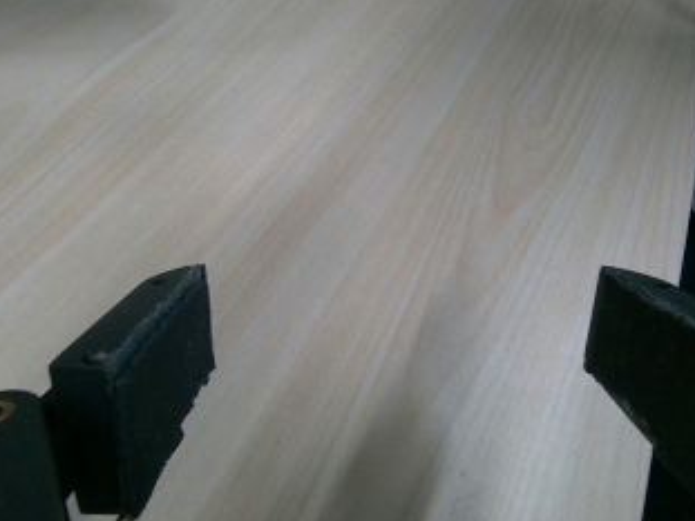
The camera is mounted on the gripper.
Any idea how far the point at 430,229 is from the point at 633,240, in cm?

7.9 centimeters

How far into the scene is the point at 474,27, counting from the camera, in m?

0.232 meters

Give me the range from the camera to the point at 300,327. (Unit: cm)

14.7 centimeters

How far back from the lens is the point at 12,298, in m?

0.140 meters

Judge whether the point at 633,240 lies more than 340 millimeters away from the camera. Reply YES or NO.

NO

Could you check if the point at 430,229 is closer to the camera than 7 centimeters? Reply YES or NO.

NO

